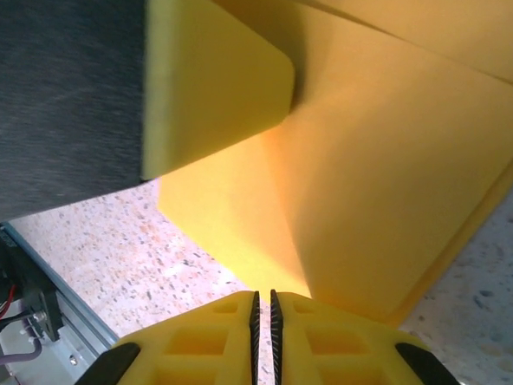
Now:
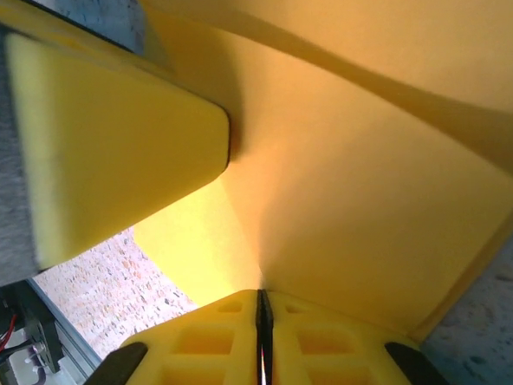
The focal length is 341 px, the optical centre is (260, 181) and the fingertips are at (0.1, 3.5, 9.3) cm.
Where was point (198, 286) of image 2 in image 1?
[223, 246]
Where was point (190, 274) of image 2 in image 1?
[214, 234]
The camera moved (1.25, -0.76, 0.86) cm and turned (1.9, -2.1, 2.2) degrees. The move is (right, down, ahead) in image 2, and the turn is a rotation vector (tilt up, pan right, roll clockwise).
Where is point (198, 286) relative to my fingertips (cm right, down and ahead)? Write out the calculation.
Same point in image 1: (223, 246)
Lens distortion: small
Corrected for the turn = (223, 246) rotated by (-1.9, 2.1, -2.2) degrees = (238, 259)
Parallax in x = 238 - 198 = 40 px
Pixels from centre = 238 - 260 = -22 px
Depth = (focal length × move right - pixels from centre × move ahead) / parallax = (341 × 1.25 - (-22) × 0.86) / 40 = (426.25 - (-18.92)) / 40 = 445.17 / 40 = 11.1 cm
Right of the camera = (x - centre x) × depth / focal length = (198 - 260) × 11.1 / 341 = -2.0 cm
Down from the camera = (y - centre y) × depth / focal length = (286 - 181) × 11.1 / 341 = 3.4 cm
Offset = (right, down, depth) - fingertips = (-2.0, 3.4, 11.1) - (0.1, 3.5, 9.3) = (-2.1, -0.1, 1.8) cm
Between the fingers? no
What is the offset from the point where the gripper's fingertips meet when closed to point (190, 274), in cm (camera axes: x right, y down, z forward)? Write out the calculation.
Same point in image 1: (214, 234)
Lens distortion: small
Corrected for the turn = (214, 234) rotated by (-1.9, 2.1, -2.2) degrees = (229, 247)
Parallax in x = 229 - 190 = 39 px
Pixels from centre = 229 - 260 = -31 px
Depth = (focal length × move right - pixels from centre × move ahead) / parallax = (341 × 1.25 - (-31) × 0.86) / 39 = (426.25 - (-26.66)) / 39 = 452.91 / 39 = 11.6 cm
Right of the camera = (x - centre x) × depth / focal length = (190 - 260) × 11.6 / 341 = -2.4 cm
Down from the camera = (y - centre y) × depth / focal length = (274 - 181) × 11.6 / 341 = 3.2 cm
Offset = (right, down, depth) - fingertips = (-2.4, 3.2, 11.6) - (0.1, 3.5, 9.3) = (-2.5, -0.3, 2.3) cm
Between the fingers? no
